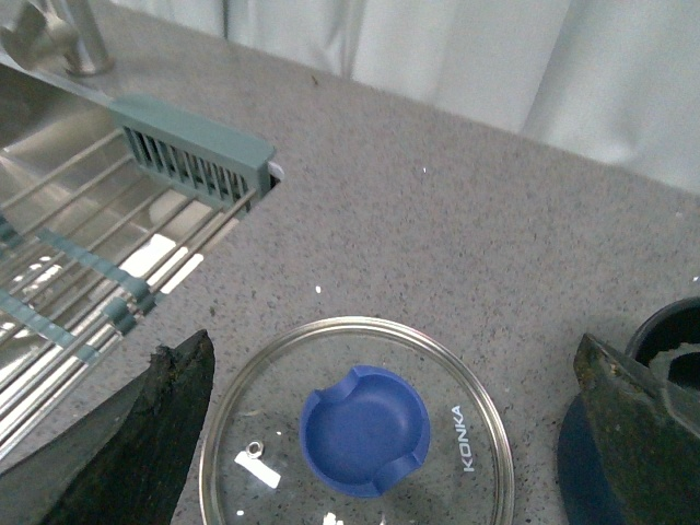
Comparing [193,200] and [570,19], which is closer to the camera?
[570,19]

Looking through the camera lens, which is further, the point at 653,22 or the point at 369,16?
the point at 369,16

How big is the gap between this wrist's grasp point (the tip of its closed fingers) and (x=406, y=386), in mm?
116

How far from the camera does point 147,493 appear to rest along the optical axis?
0.244ft

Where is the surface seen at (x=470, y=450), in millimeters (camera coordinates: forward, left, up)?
(249, -69, -103)

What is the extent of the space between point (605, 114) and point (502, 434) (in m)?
0.33

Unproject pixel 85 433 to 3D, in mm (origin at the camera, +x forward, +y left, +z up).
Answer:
(67, 41, -25)

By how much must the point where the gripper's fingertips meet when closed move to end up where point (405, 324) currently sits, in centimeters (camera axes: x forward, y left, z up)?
(20.2, -2.8, -2.0)

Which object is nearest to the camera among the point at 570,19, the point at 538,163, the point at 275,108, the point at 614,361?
the point at 614,361

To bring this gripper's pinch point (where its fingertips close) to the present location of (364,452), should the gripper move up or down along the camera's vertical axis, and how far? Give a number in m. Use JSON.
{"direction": "down", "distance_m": 0.065}

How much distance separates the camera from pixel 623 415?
8.3cm

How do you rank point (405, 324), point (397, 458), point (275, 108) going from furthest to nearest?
point (275, 108) → point (405, 324) → point (397, 458)

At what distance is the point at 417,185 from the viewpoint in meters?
0.40

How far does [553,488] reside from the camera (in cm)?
23.8

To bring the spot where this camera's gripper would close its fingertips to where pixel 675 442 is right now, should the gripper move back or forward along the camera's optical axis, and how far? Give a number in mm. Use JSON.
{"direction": "back", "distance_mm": 29}

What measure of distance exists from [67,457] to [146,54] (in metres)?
0.61

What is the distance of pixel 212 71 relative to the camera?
0.52 m

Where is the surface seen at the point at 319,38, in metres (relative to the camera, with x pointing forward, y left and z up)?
(0.510, 0.035, 0.271)

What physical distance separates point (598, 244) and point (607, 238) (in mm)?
13

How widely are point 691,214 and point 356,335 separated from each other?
13.32 inches

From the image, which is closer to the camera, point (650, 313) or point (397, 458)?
point (397, 458)

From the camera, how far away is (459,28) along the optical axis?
420 mm

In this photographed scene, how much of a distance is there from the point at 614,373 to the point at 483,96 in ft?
1.40

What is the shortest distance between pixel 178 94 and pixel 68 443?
50.0 centimetres

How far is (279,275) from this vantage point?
32.6cm

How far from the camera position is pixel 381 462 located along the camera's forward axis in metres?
0.20

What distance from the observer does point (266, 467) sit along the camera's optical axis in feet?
0.78
